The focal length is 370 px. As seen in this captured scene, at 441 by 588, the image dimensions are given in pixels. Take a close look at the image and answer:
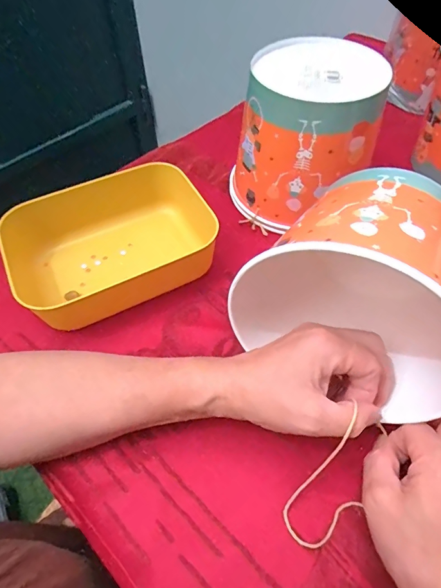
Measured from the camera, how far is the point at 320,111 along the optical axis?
1.057 ft

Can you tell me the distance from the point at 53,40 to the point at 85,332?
233 millimetres

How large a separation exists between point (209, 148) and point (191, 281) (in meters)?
0.243

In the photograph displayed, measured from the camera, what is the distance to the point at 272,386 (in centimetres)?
24.7

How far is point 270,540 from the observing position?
25.6 cm

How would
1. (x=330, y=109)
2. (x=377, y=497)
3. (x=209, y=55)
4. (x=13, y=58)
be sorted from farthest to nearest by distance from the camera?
(x=209, y=55) > (x=330, y=109) > (x=377, y=497) > (x=13, y=58)

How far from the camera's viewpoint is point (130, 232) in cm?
42.4

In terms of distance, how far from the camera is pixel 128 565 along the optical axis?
0.835 ft

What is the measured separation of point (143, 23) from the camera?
1.100 m

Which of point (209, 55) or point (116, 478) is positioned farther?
point (209, 55)

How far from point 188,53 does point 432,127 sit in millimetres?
1071

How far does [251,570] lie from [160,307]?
0.224 meters

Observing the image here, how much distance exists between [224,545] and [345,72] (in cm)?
42.5

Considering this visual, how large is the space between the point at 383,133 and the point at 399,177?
0.415m

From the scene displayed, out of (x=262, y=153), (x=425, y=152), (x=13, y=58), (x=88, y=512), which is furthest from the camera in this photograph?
(x=425, y=152)

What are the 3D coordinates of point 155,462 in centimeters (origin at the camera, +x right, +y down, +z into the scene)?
(-5.0, 12.9, 28.3)

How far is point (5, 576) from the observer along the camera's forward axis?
20.9 cm

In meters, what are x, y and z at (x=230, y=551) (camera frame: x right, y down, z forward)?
(0.007, 0.177, 0.254)

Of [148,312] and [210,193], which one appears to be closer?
[148,312]

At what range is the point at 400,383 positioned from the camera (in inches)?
11.45

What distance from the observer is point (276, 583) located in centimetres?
24.5

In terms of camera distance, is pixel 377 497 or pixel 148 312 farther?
pixel 148 312

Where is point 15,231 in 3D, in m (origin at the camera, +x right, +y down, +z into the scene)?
(-0.210, -0.064, 0.378)
